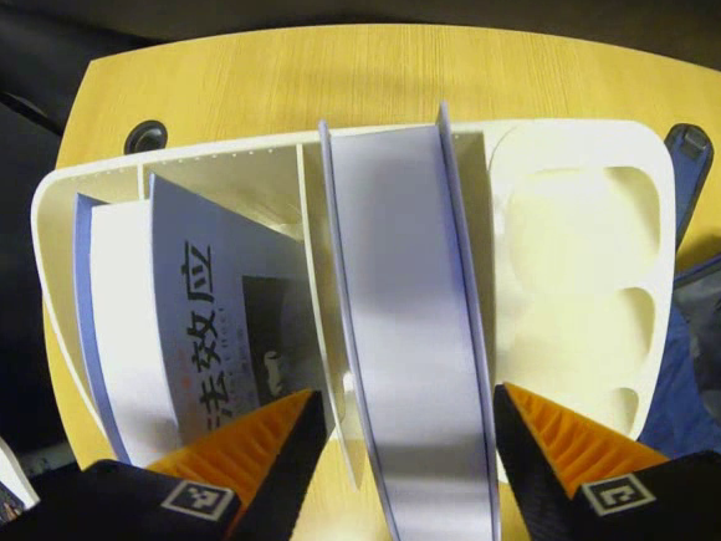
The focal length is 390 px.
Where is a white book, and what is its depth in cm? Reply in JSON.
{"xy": [395, 209], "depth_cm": 11.8}
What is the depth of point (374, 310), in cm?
11.6
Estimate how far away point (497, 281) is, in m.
0.16
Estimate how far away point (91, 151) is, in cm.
31.7
